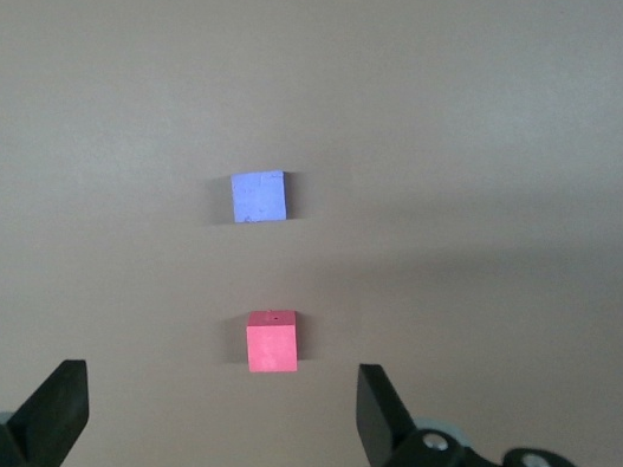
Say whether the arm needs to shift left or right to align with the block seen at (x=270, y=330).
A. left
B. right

B

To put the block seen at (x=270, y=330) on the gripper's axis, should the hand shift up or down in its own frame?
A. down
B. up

A

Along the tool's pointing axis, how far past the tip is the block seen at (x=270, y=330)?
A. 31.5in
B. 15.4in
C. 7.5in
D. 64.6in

B

